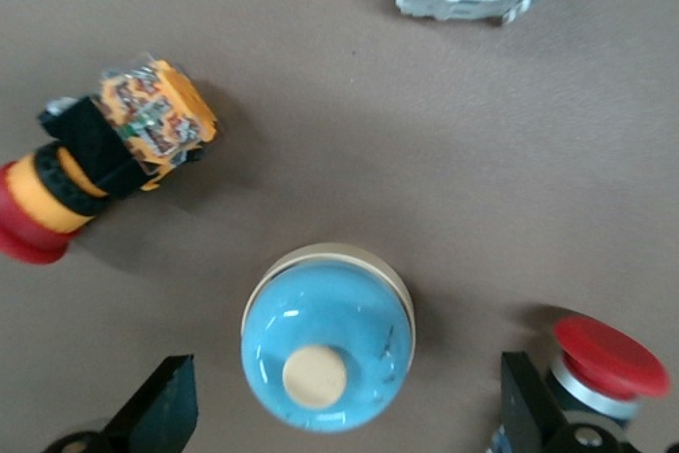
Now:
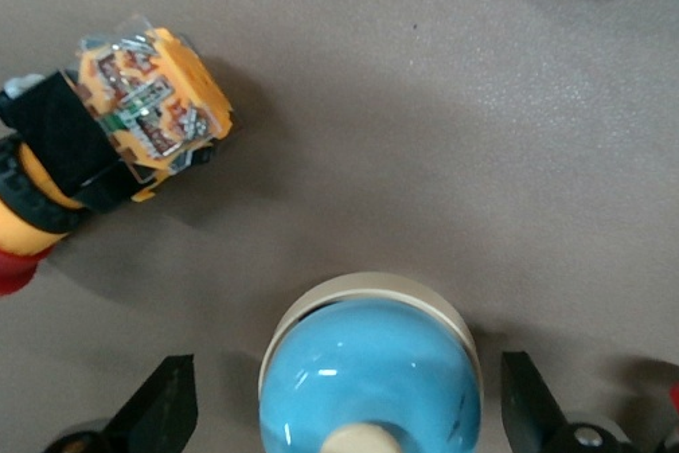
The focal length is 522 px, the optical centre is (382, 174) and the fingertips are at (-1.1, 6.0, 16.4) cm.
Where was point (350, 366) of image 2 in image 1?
[308, 308]
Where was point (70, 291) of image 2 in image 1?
[93, 264]
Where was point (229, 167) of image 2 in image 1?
[215, 164]
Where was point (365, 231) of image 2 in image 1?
[322, 211]
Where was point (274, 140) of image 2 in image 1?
[249, 142]
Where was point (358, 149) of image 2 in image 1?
[314, 148]
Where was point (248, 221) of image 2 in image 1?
[231, 205]
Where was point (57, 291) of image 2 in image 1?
[82, 265]
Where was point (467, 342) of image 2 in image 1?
[400, 292]
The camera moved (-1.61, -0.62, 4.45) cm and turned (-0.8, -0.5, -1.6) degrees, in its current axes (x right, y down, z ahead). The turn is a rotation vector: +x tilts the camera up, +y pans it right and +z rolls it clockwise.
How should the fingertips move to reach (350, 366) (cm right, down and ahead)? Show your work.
In image 1: (308, 308)
Lens distortion: small
With the camera's turn undone = (308, 308) rotated by (0.8, 0.5, 1.6) degrees = (309, 298)
Parallax in y = 298 − 366 = -68 px
Pixels from centre = 298 − 174 = 124 px
Depth = (focal length × move down − pixels from centre × move ahead) ÷ parallax = (522 × (-0.62) − 124 × 4.45) ÷ (-68) = (-323.64 − 551.8) ÷ (-68) = -875.44 ÷ (-68) = 12.9 cm
Right of the camera = (x − centre x) × depth ÷ focal length = (350 − 382) × 12.9 ÷ 522 = -0.8 cm
Down from the camera = (y − centre y) × depth ÷ focal length = (366 − 174) × 12.9 ÷ 522 = 4.7 cm
Offset = (right, down, depth) − fingertips = (-0.8, 4.7, 12.9) − (-1.1, 6.0, 16.4) = (0.3, -1.3, -3.5) cm
Between the fingers? maybe
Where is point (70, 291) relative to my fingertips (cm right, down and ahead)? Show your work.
In image 1: (93, 264)
Lens distortion: small
With the camera's turn undone = (93, 264) rotated by (0.8, 0.5, 1.6) degrees = (97, 248)
Parallax in y = 248 − 291 = -43 px
Pixels from centre = 248 − 174 = 74 px
Depth = (focal length × move down − pixels from centre × move ahead) ÷ parallax = (522 × (-0.62) − 74 × 4.45) ÷ (-43) = (-323.64 − 329.3) ÷ (-43) = -652.94 ÷ (-43) = 15.2 cm
Right of the camera = (x − centre x) × depth ÷ focal length = (70 − 382) × 15.2 ÷ 522 = -9.1 cm
Down from the camera = (y − centre y) × depth ÷ focal length = (291 − 174) × 15.2 ÷ 522 = 3.4 cm
Offset = (right, down, depth) − fingertips = (-9.1, 3.4, 15.2) − (-1.1, 6.0, 16.4) = (-8.0, -2.6, -1.2) cm
Between the fingers? no
